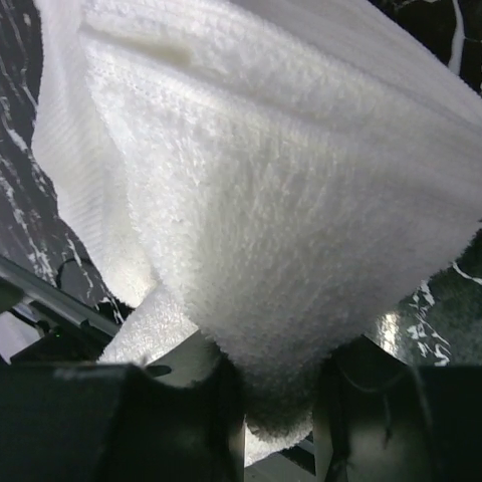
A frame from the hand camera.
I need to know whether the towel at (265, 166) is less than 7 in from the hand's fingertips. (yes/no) yes
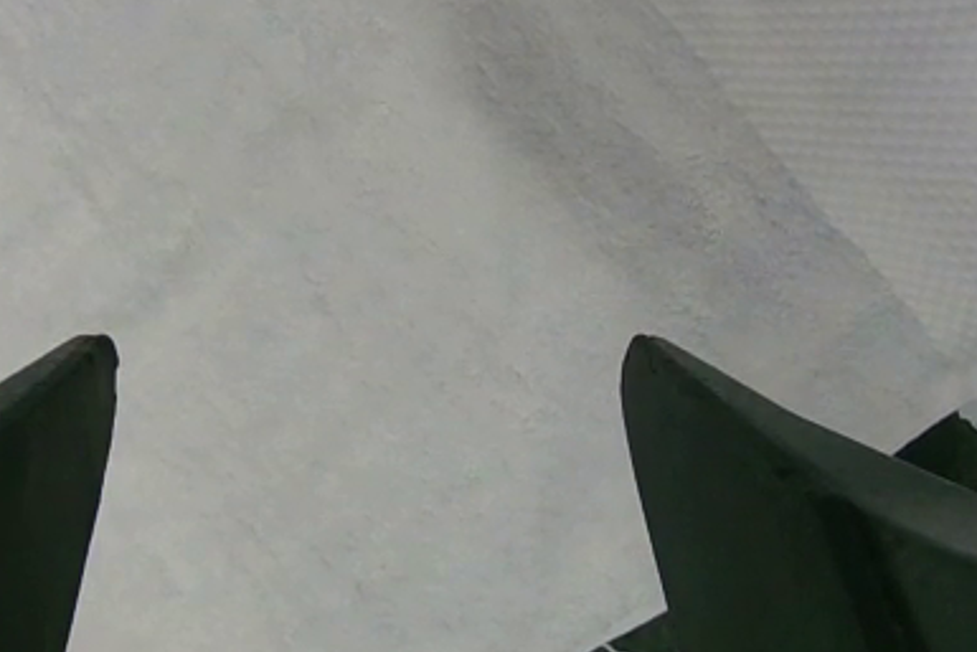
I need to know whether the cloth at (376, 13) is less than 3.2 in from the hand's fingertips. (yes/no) no
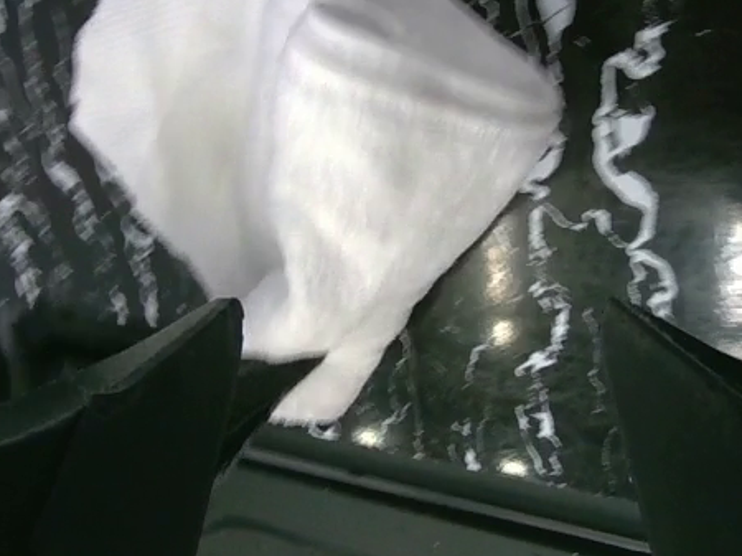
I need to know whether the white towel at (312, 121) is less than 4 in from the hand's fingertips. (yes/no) no
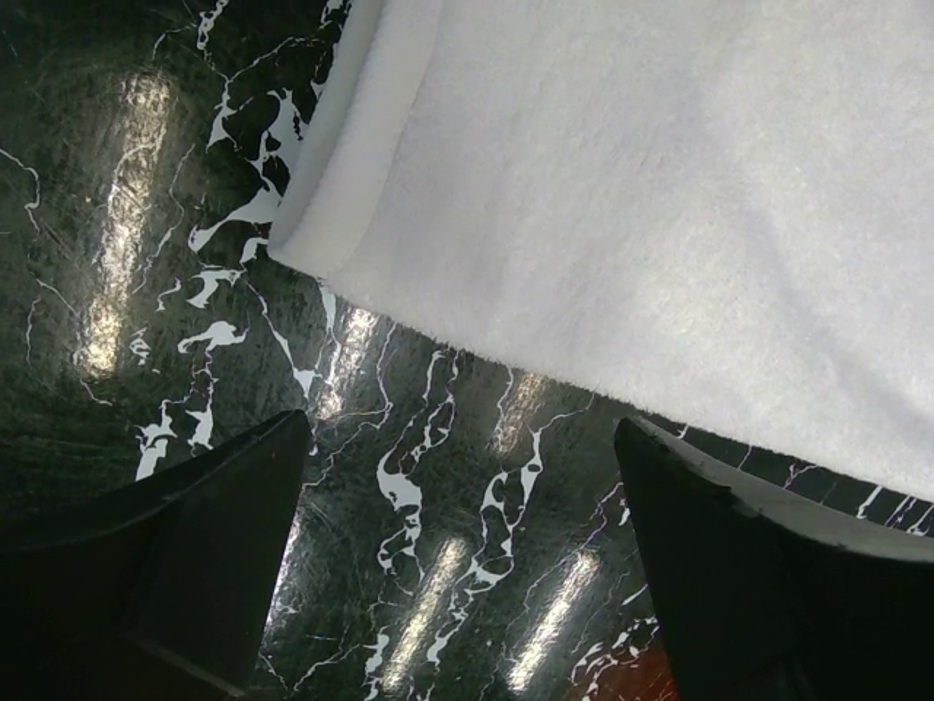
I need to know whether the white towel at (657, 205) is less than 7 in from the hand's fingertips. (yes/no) yes
